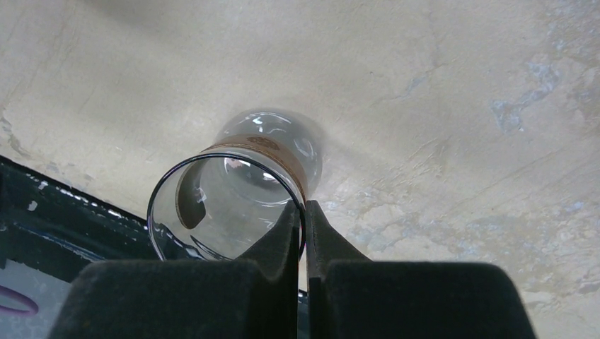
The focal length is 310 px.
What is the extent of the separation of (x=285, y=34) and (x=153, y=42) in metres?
0.11

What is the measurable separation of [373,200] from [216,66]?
183 millimetres

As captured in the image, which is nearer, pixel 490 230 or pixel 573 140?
pixel 573 140

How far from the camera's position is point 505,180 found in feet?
0.90

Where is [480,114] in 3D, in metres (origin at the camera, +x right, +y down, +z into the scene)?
(0.145, -0.051, 0.254)

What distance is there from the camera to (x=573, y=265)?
29.7 cm

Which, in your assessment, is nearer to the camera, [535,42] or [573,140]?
[535,42]

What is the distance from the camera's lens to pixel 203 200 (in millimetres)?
166

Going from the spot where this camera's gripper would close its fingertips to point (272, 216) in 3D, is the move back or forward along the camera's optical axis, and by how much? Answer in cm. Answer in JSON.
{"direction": "forward", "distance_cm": 2.9}

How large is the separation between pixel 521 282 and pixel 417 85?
0.23 meters

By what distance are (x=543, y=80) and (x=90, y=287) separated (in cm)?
31.1

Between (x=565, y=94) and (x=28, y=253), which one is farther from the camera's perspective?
(x=28, y=253)

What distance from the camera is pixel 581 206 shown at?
27.6cm

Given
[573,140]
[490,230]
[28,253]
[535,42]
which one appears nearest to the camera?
[535,42]

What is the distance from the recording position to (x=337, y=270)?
3.5 cm

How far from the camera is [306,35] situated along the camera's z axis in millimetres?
243

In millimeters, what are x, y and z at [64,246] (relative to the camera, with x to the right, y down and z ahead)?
(-257, 77, 323)

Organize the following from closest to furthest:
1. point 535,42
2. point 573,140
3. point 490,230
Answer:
1. point 535,42
2. point 573,140
3. point 490,230

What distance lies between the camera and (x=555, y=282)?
30.5 centimetres

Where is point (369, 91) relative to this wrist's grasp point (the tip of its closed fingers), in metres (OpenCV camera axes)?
(0.055, -0.084, 0.105)

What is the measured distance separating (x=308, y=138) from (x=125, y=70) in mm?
168

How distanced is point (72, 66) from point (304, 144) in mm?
213

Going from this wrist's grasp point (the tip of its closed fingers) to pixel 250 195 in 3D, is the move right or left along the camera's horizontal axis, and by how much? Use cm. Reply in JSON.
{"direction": "left", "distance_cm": 3.1}

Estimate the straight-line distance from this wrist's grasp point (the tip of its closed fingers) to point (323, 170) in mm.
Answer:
134

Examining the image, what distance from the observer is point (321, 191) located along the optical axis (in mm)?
288

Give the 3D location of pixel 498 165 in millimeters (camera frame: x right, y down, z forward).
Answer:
(170, -8, 268)

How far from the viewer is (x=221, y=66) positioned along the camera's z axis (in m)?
0.26
